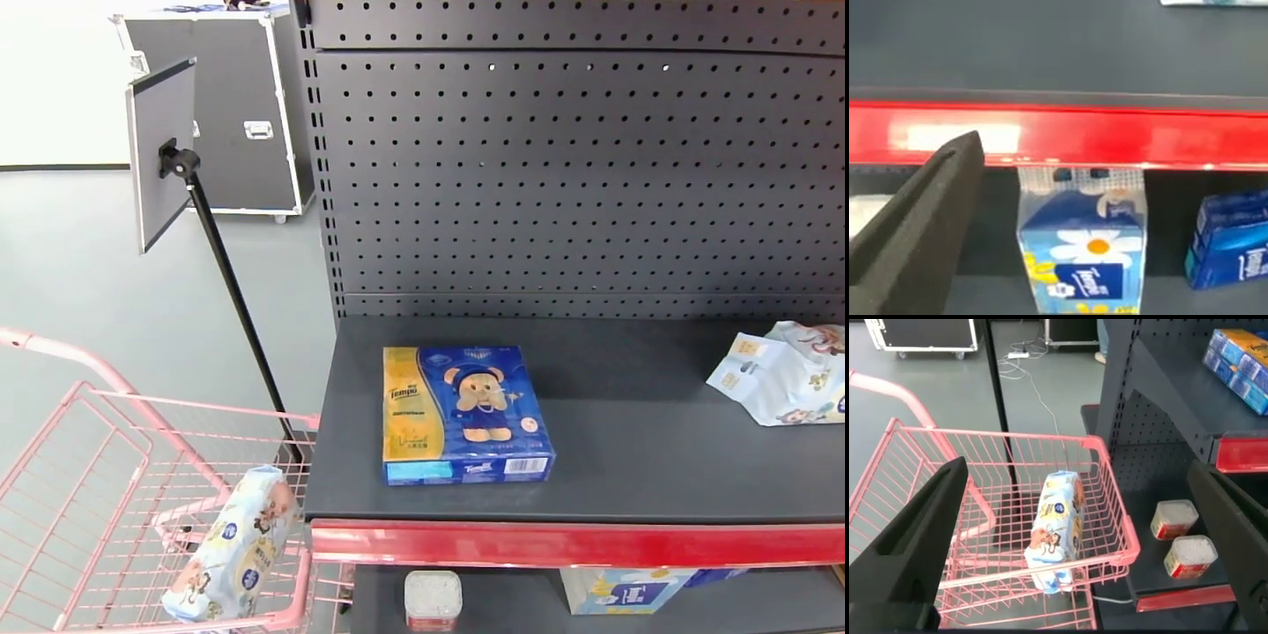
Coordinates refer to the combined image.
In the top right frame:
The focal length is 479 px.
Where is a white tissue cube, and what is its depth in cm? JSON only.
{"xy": [1082, 259], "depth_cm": 54.0}
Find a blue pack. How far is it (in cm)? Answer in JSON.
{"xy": [1250, 236], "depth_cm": 58.8}
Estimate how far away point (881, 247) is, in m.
0.088
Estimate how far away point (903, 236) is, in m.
0.089
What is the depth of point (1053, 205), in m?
0.514
